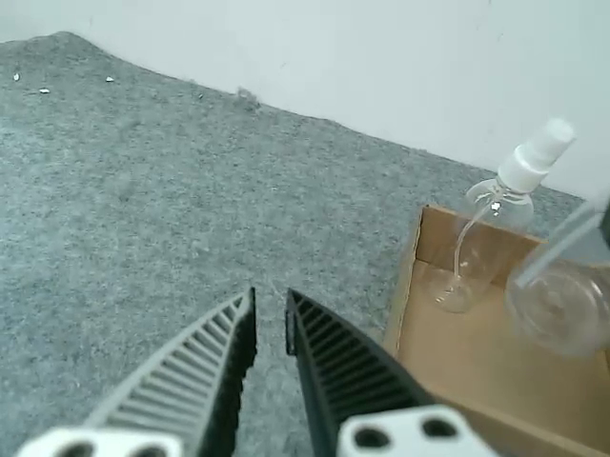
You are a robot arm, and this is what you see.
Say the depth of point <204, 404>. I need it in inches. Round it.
approximately 3 inches
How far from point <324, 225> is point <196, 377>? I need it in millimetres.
approximately 270 millimetres
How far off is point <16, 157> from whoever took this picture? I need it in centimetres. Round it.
approximately 36 centimetres
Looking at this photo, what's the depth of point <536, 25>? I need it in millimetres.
approximately 386 millimetres
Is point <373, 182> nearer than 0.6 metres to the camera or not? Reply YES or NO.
YES
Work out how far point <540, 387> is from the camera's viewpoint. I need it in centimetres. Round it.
approximately 29 centimetres
